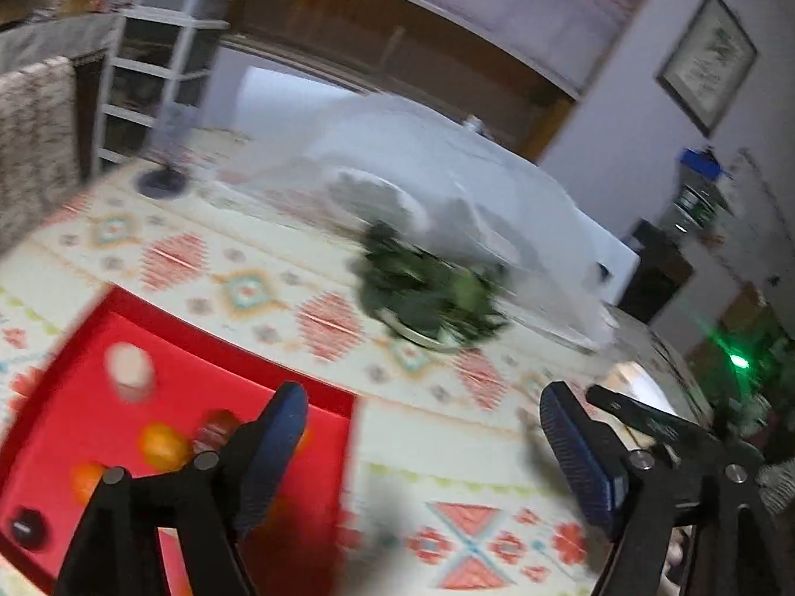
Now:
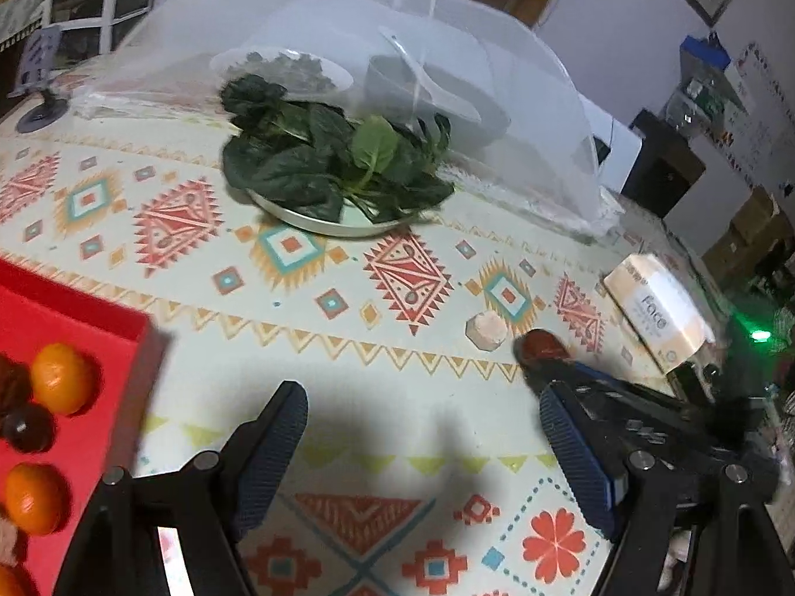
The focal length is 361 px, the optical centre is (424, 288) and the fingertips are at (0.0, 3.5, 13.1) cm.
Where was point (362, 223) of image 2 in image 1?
[453, 343]
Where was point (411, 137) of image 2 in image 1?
[482, 282]
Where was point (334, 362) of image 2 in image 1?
[449, 431]
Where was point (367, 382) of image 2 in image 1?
[467, 443]
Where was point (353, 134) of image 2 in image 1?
[451, 281]
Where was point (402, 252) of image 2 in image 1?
[475, 363]
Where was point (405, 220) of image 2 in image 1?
[474, 339]
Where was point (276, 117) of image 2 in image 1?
[399, 260]
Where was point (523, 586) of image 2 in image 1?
[555, 565]
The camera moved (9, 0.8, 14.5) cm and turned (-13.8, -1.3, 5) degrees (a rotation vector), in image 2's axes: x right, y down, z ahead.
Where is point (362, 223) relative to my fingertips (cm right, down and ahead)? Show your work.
Match in image 1: (453, 343)
Lens distortion: small
Without the rotation = (453, 343) rotated by (13.8, 1.3, -5) degrees = (462, 253)
Shift in x = 462 - 362 = 100 px
Pixels from centre = 462 - 424 = 38 px
Depth = (focal length * move right - pixels from centre * move ahead) / shift = (361 * 9 - 38 * 14.5) / 100 = (3249 - 551) / 100 = 2698 / 100 = 27.0 cm
Right of the camera: about -4.7 cm
Down from the camera: about -5.0 cm
From the fingertips = (right, down, depth) - fingertips = (-4.7, -5.0, 27.0) - (0.0, 3.5, 13.1) = (-4.7, -8.5, 13.9) cm
Is that point where the fingertips would close? no
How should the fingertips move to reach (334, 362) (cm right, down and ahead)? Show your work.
Match in image 1: (449, 431)
Lens distortion: small
Without the rotation = (449, 431) rotated by (13.8, 1.3, -5) degrees = (463, 335)
Shift in x = 463 - 334 = 129 px
Pixels from centre = 463 - 424 = 39 px
Depth = (focal length * move right - pixels from centre * move ahead) / shift = (361 * 9 - 39 * 14.5) / 129 = (3249 - 565.5) / 129 = 2683.5 / 129 = 20.8 cm
Right of the camera: about -5.4 cm
Down from the camera: about 4.4 cm
From the fingertips = (right, down, depth) - fingertips = (-5.4, 4.4, 20.8) - (0.0, 3.5, 13.1) = (-5.4, 0.9, 7.7) cm
Is that point where the fingertips would close? no
